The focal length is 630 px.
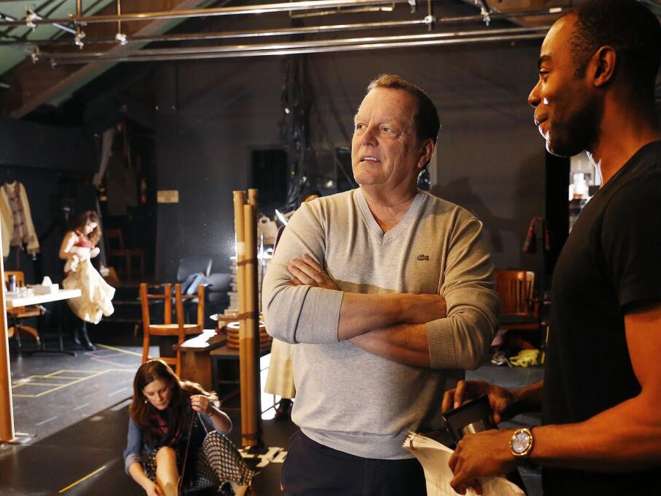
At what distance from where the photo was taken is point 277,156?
30.4 feet

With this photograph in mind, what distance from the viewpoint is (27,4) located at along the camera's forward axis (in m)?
6.75

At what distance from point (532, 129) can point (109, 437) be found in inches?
244

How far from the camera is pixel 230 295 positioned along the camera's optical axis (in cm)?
864

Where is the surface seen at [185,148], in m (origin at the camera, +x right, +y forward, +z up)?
(-2.20, 9.54, 1.51)

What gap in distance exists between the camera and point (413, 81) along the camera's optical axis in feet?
27.4

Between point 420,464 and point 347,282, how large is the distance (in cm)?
42

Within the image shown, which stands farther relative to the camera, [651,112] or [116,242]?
[116,242]

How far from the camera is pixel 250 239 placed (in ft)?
12.4

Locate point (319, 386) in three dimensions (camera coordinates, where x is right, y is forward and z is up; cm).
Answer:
(-2, 134, -30)

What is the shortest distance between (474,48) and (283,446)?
602 cm

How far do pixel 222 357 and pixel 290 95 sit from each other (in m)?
5.12

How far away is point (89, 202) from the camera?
997cm

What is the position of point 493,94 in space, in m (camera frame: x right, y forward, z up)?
(2.15, 8.19, 2.02)

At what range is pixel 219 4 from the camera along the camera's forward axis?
29.3ft

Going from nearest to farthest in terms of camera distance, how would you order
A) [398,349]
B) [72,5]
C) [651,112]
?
[651,112] < [398,349] < [72,5]

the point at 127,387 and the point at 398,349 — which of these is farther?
the point at 127,387

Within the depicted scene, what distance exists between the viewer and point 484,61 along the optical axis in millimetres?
8191

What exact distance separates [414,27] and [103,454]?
6468mm

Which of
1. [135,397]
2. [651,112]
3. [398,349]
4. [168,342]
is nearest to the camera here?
[651,112]

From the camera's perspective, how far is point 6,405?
4.32 meters

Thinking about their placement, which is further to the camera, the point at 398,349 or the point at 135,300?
the point at 135,300

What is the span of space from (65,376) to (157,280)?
137 inches
